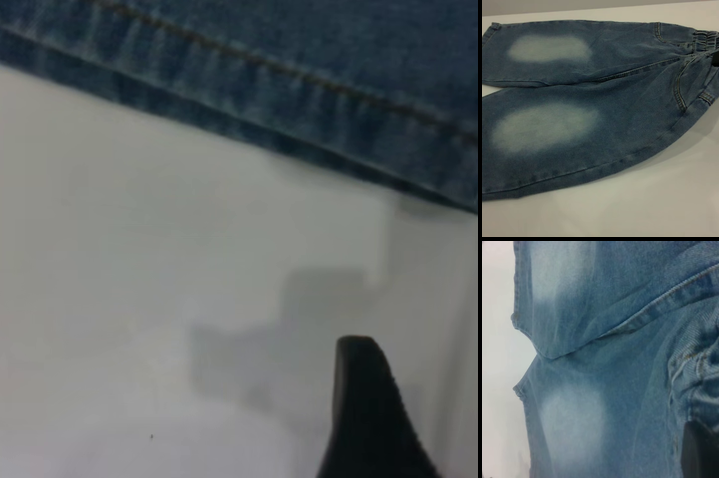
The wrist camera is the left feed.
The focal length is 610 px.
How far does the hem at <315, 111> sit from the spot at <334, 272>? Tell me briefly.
About 4.9 centimeters apart.

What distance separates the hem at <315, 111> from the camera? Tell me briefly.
Somewhere near 17.6 centimeters.

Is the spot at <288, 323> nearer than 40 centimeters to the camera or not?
yes

